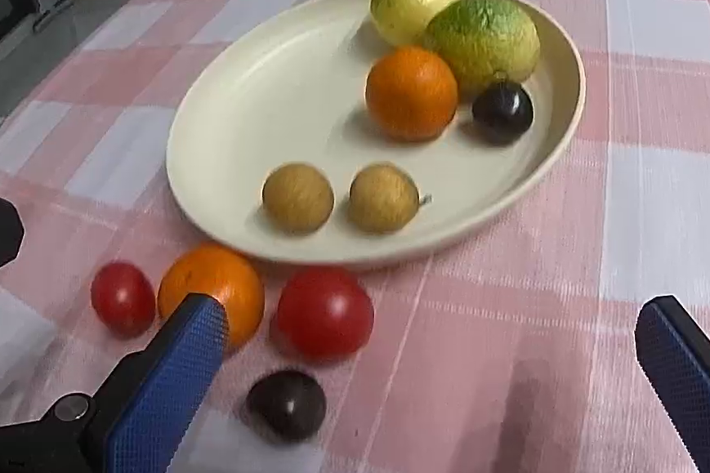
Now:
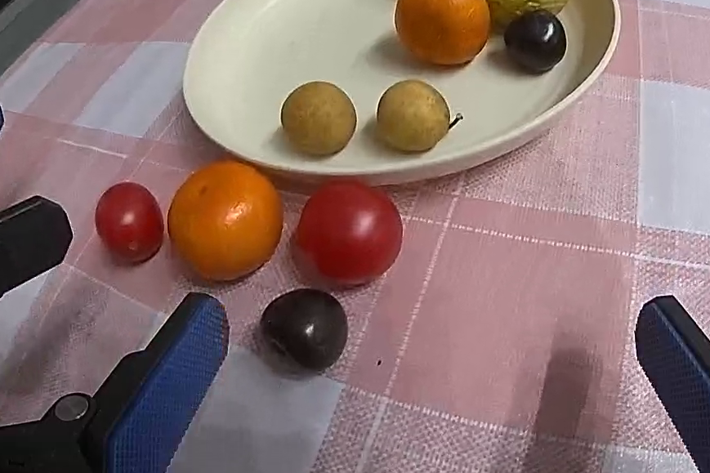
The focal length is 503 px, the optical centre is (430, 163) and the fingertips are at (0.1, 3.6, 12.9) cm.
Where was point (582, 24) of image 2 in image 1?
[551, 88]
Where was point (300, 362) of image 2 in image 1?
[283, 435]
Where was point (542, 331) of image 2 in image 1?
[508, 398]
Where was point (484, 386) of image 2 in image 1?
[453, 447]
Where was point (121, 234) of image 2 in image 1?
[116, 311]
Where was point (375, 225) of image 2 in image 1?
[349, 307]
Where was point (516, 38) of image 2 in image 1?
[483, 112]
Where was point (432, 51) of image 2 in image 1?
[402, 128]
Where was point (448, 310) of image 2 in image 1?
[419, 383]
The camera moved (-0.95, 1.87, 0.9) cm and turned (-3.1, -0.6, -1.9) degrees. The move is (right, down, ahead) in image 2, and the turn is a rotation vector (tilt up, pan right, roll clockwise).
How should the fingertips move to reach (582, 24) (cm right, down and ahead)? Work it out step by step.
In image 1: (551, 88)
Lens distortion: too large to triangulate
Depth: about 21.4 cm
Right of the camera: about 6.8 cm
Down from the camera: about -6.3 cm
From the fingertips = (right, down, depth) - fingertips = (6.8, -6.3, 21.4) - (0.1, 3.6, 12.9) = (6.7, -9.9, 8.5) cm
Between the fingers? no
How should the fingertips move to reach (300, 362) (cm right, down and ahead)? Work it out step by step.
In image 1: (283, 435)
Lens distortion: too large to triangulate
Depth: about 12.6 cm
Right of the camera: about -3.5 cm
Down from the camera: about 5.4 cm
From the fingertips = (right, down, depth) - fingertips = (-3.5, 5.4, 12.6) - (0.1, 3.6, 12.9) = (-3.6, 1.8, -0.3) cm
Between the fingers? maybe
